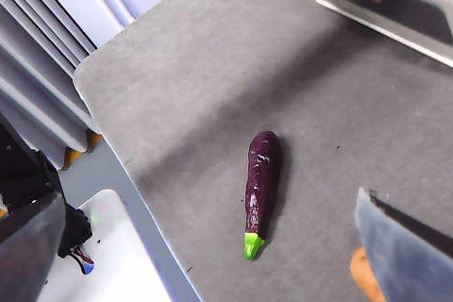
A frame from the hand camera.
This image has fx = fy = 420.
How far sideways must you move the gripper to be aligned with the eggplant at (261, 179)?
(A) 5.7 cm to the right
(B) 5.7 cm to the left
A

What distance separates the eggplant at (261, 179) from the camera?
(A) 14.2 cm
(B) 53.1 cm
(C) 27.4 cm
B

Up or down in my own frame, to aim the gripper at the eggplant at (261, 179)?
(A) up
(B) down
B

